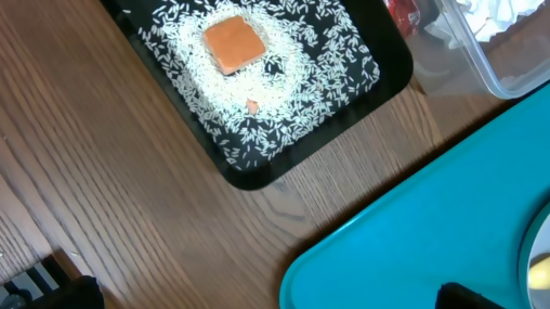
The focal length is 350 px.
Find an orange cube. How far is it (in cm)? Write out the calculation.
Location: (234, 41)
Endpoints: (221, 21), (246, 64)
Size in the image = √((246 - 221)² + (64 - 21)²) = 50 px
Actual size ≈ 4.0 cm
Depth = focal length · actual size / size in the image = 350 · 4.0 / 50 = 28.0 cm
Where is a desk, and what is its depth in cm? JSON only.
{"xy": [84, 170], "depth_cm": 29.7}
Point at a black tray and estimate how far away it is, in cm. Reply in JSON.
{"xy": [246, 176], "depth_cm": 31.7}
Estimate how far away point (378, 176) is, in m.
0.344
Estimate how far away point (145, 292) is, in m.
0.316
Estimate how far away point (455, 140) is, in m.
0.355
